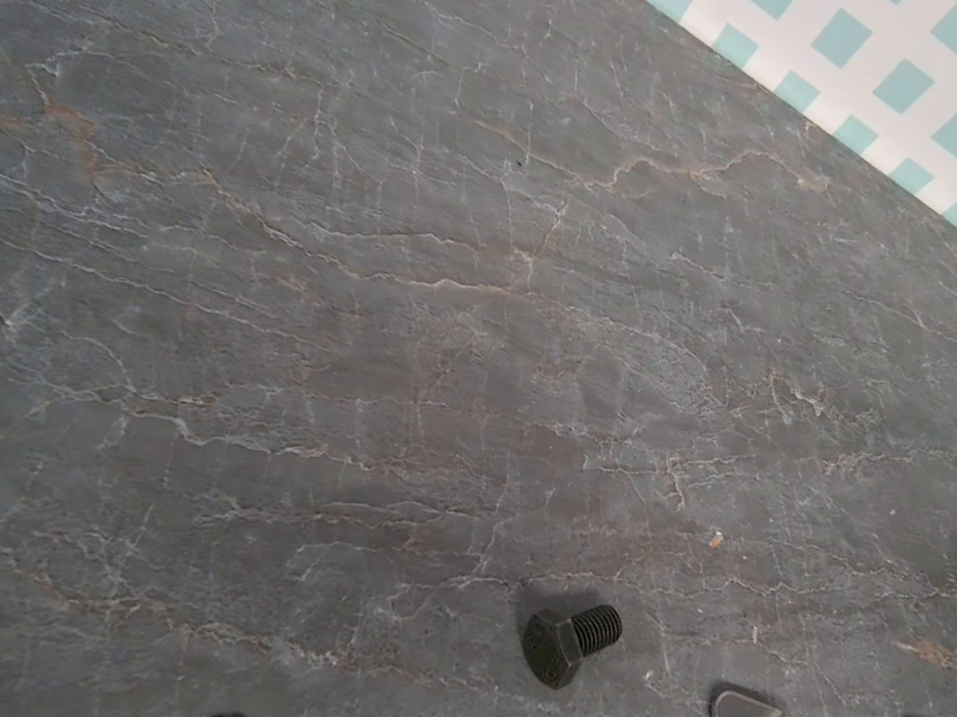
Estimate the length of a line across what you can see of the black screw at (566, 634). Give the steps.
Real size: about 3.3 cm
Edge pixels: (529, 667), (602, 604)
Size in the image = sqrt((602 - 529)^2 + (667 - 604)^2) = 96 px
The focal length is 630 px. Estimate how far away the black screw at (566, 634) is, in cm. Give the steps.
Distance from the camera = focal length * real size / size in the image = 630 * 3.3 / 96 = 21.7 cm
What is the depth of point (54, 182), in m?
0.222
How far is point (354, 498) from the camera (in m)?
0.222
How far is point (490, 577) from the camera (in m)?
0.232
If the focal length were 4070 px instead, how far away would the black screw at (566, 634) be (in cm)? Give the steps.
Distance from the camera = focal length * real size / size in the image = 4070 * 3.3 / 96 = 139.9 cm
